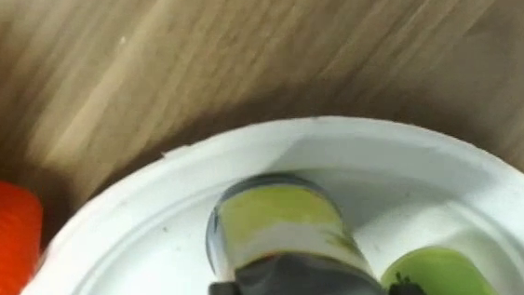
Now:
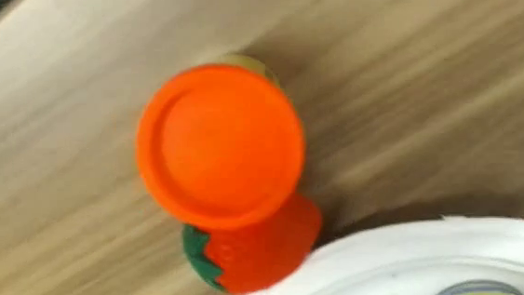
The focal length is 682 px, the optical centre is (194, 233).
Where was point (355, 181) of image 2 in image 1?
[71, 147]
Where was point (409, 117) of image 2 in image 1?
[93, 53]
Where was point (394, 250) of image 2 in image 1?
[136, 209]
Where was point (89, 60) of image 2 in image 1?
out of view
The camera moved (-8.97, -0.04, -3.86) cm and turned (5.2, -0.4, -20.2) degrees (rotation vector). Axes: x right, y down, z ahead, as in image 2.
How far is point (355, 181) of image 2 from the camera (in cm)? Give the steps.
Same point in image 1: (71, 147)
Lens distortion: small
Without the rotation = (71, 147) rotated by (-5.2, 0.4, 20.2) degrees = (103, 172)
Shift in x = 103 - 355 = -252 px
Pixels from centre = 103 - 194 = -91 px
Depth = (focal length * move right - pixels from centre * move ahead) / shift = (682 * (-8.97) - (-91) * (-3.86)) / (-252) = (-6117.54 - 351.26) / (-252) = -6468.8 / (-252) = 25.7 cm
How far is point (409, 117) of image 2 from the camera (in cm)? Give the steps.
Same point in image 1: (93, 53)
Lens distortion: small
Without the rotation = (93, 53) rotated by (-5.2, 0.4, 20.2) degrees = (156, 94)
Shift in x = 156 - 409 = -253 px
Pixels from centre = 156 - 194 = -38 px
Depth = (focal length * move right - pixels from centre * move ahead) / shift = (682 * (-8.97) - (-38) * (-3.86)) / (-253) = (-6117.54 - 146.68) / (-253) = -6264.22 / (-253) = 24.8 cm
